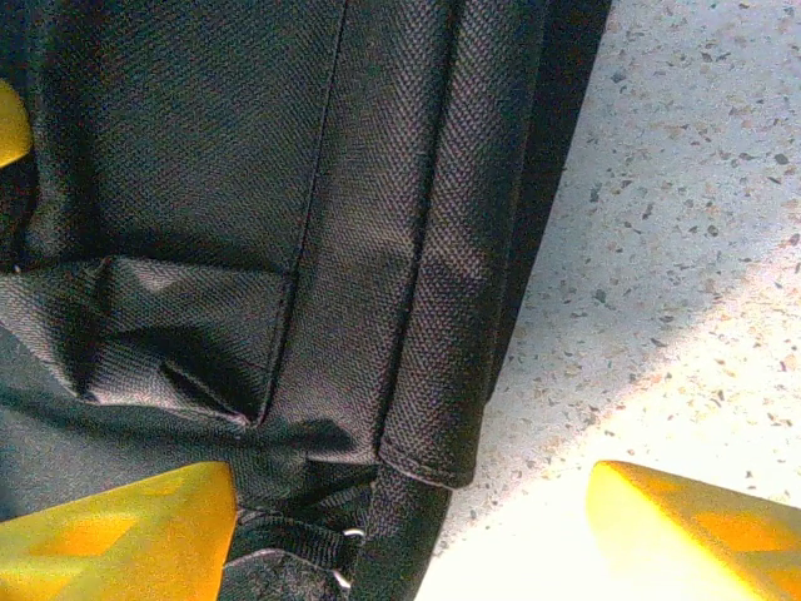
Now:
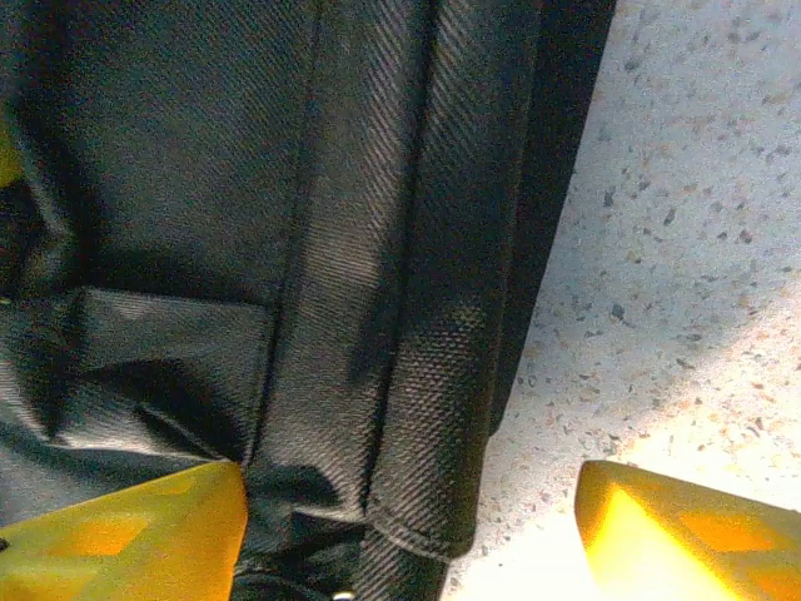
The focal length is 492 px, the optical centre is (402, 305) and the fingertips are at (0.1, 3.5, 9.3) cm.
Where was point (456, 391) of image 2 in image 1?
[465, 339]
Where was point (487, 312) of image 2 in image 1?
[493, 273]
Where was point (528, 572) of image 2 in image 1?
[514, 534]
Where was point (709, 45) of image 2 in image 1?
[685, 62]
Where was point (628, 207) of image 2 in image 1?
[612, 202]
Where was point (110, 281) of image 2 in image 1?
[137, 251]
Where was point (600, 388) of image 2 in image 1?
[582, 364]
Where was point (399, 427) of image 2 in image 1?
[413, 374]
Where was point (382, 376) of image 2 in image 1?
[397, 329]
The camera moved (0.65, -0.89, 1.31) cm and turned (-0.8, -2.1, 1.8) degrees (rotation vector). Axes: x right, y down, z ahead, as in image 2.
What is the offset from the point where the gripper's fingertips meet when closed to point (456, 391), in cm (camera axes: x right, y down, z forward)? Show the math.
In image 1: (465, 339)
Lens distortion: small
Corrected for the turn = (465, 339) rotated by (0.8, 2.1, -1.8) degrees = (484, 330)
Parallax in y = 330 - 391 = -61 px
Pixels from centre = 330 - 305 = 25 px
Depth = (focal length · move down - pixels from centre · move ahead) / parallax = (492 · (-0.89) - 25 · 1.31) / (-61) = (-437.88 - 32.75) / (-61) = -470.63 / (-61) = 7.7 cm
Right of the camera = (x - centre x) · depth / focal length = (456 - 402) · 7.7 / 492 = 0.8 cm
Down from the camera = (y - centre y) · depth / focal length = (391 - 305) · 7.7 / 492 = 1.3 cm
From the fingertips = (right, down, depth) - fingertips = (0.8, 1.3, 7.7) - (0.1, 3.5, 9.3) = (0.7, -2.2, -1.6) cm
Between the fingers? no
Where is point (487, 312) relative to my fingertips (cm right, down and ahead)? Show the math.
In image 1: (493, 273)
Lens distortion: small
Corrected for the turn = (493, 273) rotated by (0.8, 2.1, -1.8) degrees = (511, 263)
Parallax in y = 263 - 312 = -49 px
Pixels from centre = 263 - 305 = -42 px
Depth = (focal length · move down - pixels from centre · move ahead) / parallax = (492 · (-0.89) - (-42) · 1.31) / (-49) = (-437.88 - (-55.02)) / (-49) = -382.86 / (-49) = 7.8 cm
Right of the camera = (x - centre x) · depth / focal length = (487 - 402) · 7.8 / 492 = 1.3 cm
Down from the camera = (y - centre y) · depth / focal length = (312 - 305) · 7.8 / 492 = 0.1 cm
From the fingertips = (right, down, depth) - fingertips = (1.3, 0.1, 7.8) - (0.1, 3.5, 9.3) = (1.2, -3.4, -1.5) cm
Between the fingers? no
